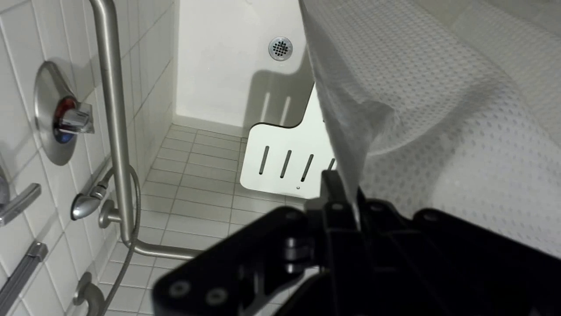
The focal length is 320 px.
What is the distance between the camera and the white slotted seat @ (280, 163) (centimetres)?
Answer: Roughly 131.7 cm from the viewpoint.
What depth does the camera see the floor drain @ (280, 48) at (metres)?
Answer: 1.526 m.
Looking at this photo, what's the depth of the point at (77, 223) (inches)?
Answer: Depth: 30.5 in.
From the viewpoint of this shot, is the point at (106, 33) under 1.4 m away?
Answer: Yes
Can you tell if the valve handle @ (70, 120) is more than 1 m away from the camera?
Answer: No
